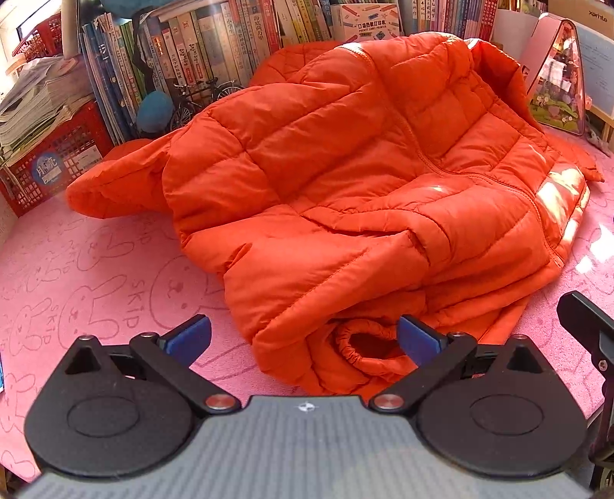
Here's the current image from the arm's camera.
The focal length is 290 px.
Check if point <299, 148> is closer to camera than point <134, 57>. True or false?
Answer: True.
please estimate depth for point <474, 149>
In centimetres, please.
Answer: Approximately 26.9 centimetres.
How far off is point <134, 57> from point <404, 90>? In centimetres, please.
Answer: Approximately 46.2 centimetres.
Under 15 centimetres from the camera, point <153, 28>? True or false?
Answer: False.
Let me know how far beyond point <425, 353> point <404, 90> sits along the viewing direction. In centimetres, please.
Answer: Approximately 14.6 centimetres.
Report the depth value at point <309, 339>. In centimetres, please.
Answer: Approximately 15.5 centimetres.
How long would a straight line from point <299, 148> to point <474, 149> be? In centimetres, please.
Answer: Approximately 20.1 centimetres.
